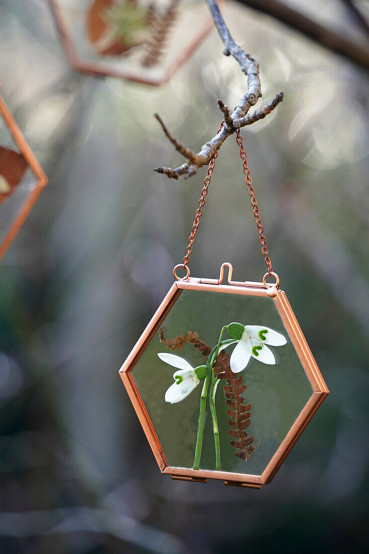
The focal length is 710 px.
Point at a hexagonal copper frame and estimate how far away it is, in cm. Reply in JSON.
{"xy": [297, 345], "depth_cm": 36.6}
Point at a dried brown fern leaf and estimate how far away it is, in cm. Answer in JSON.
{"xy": [236, 407], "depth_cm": 38.0}
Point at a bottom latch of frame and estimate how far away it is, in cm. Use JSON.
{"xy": [242, 484], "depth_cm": 38.1}
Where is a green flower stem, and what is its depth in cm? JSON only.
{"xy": [204, 402], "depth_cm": 38.6}
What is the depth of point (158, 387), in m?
0.391
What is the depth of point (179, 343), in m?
0.386
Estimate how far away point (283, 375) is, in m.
0.372
